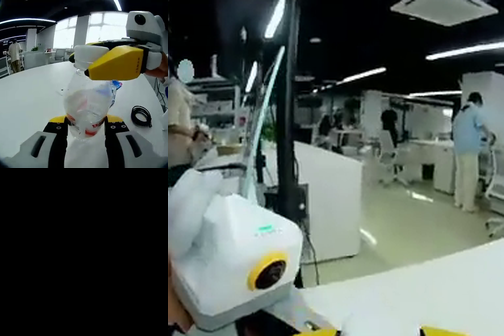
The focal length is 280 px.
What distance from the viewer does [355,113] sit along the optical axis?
5354mm

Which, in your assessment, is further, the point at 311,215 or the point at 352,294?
the point at 311,215

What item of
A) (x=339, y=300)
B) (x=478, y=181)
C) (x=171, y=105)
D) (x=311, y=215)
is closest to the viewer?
(x=339, y=300)

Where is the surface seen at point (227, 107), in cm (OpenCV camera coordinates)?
(-196.0, -113.0, 465.7)

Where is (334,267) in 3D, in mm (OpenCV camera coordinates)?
(-24, 713, 1918)

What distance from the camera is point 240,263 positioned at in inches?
4.84

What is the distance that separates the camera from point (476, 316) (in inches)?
13.65

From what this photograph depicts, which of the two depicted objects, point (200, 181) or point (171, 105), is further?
point (171, 105)

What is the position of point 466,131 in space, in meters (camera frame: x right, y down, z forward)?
(1.567, -0.477, 3.095)

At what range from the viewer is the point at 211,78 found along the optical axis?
160.86 inches

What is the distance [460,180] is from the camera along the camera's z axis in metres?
3.246

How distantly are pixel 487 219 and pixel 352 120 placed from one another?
3.349 metres

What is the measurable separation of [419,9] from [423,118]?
2.609 meters

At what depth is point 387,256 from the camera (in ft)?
6.738

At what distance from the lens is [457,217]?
9.656 ft

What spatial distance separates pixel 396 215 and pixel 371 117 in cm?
268.3

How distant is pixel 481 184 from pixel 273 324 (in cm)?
359.0

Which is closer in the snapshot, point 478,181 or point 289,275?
point 289,275

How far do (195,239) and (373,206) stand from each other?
3275 millimetres

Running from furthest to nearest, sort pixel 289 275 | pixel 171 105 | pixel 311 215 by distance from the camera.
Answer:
1. pixel 171 105
2. pixel 311 215
3. pixel 289 275

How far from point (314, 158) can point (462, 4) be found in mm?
2335

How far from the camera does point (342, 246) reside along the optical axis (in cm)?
198.2

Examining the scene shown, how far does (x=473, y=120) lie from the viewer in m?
3.045
